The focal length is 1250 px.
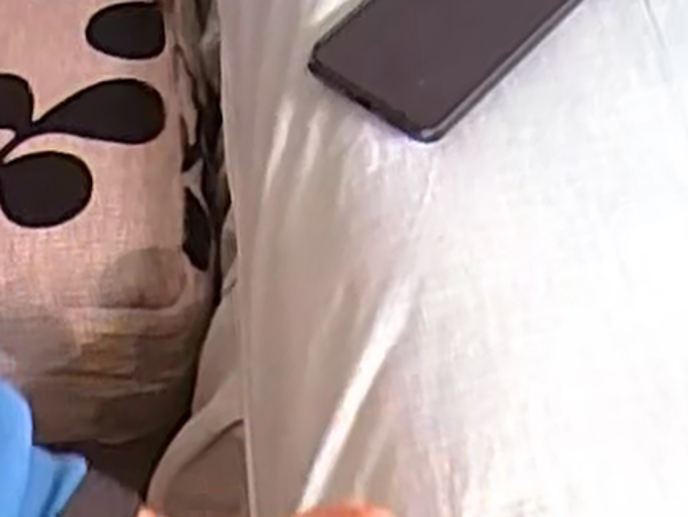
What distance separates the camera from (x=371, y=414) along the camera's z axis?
50.4cm

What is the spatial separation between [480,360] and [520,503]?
0.197 ft

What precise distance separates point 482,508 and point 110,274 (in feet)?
0.818

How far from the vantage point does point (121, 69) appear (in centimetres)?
70.1

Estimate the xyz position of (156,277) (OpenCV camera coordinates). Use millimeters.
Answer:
(-97, 10, 641)

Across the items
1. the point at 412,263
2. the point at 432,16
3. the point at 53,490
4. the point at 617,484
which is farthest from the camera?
the point at 432,16

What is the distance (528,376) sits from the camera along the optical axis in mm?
503

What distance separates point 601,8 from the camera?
2.000 feet

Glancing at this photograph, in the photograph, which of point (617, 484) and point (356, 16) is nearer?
point (617, 484)

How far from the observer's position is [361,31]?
595mm

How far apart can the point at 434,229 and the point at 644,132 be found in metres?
0.109

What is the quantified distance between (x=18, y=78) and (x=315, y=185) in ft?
0.702

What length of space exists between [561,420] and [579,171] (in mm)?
120

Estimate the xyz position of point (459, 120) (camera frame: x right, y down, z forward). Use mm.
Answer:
(52, -63, 571)

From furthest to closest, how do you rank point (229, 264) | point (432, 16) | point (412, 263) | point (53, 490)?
point (229, 264)
point (432, 16)
point (412, 263)
point (53, 490)

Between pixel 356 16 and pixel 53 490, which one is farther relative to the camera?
pixel 356 16

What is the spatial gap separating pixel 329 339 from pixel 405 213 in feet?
0.207

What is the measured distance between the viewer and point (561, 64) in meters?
0.589

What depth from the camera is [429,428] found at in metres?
0.494

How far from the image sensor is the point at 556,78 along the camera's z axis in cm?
58.5

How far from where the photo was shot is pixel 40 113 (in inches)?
26.35

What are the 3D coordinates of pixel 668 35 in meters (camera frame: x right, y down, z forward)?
(0.151, -0.105, 0.603)

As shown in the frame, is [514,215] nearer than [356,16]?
Yes
